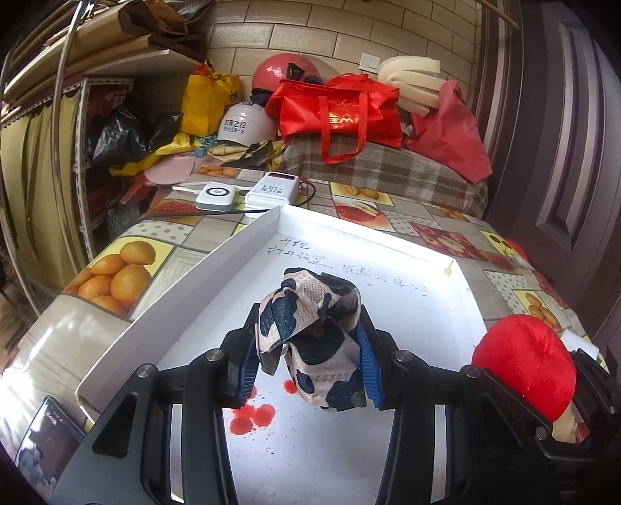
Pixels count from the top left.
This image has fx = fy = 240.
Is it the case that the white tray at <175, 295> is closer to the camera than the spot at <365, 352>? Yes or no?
no

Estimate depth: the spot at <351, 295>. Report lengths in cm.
around 9.9 cm

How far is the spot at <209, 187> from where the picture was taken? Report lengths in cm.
around 38.3 cm

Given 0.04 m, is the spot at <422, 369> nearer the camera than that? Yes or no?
no

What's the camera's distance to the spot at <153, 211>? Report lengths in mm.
around 304 mm

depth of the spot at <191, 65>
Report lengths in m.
around 0.560 m

